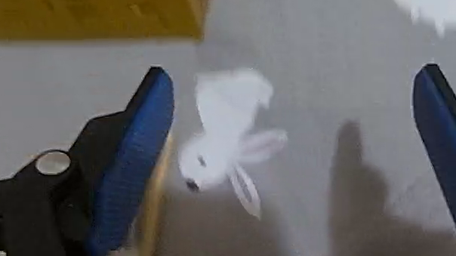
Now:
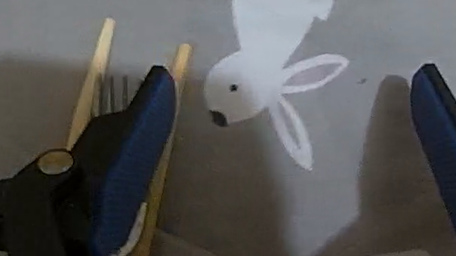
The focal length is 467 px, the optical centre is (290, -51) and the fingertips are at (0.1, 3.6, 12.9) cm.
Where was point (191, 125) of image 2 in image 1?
[173, 189]
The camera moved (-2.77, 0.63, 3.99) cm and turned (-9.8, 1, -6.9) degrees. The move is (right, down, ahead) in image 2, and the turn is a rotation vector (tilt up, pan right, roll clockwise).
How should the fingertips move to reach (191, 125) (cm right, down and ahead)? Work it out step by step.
Same point in image 1: (173, 189)
Lens distortion: too large to triangulate
Estimated depth ~ 12.3 cm
Right of the camera ~ -2.8 cm
Down from the camera ~ 5.0 cm
From the fingertips = (right, down, depth) - fingertips = (-2.8, 5.0, 12.3) - (0.1, 3.6, 12.9) = (-2.9, 1.4, -0.6) cm
Would the fingertips close on that exact spot? maybe
